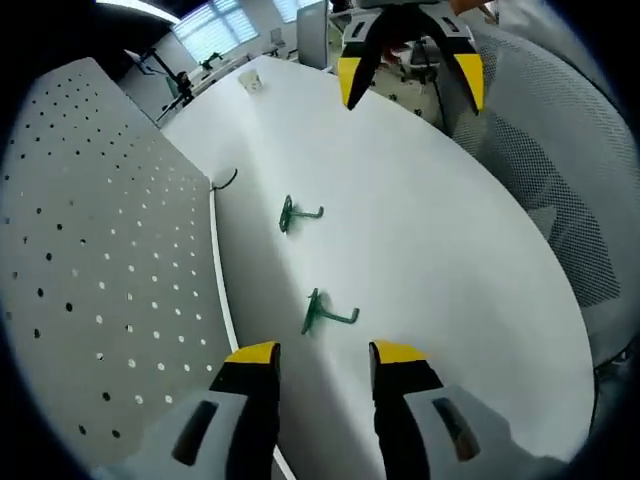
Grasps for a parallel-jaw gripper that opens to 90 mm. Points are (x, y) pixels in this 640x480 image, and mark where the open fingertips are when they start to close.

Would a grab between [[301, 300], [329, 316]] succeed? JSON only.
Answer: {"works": true}

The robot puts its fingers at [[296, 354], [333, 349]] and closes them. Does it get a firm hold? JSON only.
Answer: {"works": false, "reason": "misses"}

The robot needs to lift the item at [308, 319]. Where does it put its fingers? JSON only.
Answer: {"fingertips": [[292, 310], [341, 296]]}

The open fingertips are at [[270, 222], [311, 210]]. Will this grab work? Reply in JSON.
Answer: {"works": true}

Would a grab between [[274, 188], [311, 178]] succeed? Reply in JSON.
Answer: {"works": false, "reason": "misses"}

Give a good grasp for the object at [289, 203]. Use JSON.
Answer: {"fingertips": [[271, 226], [309, 205]]}

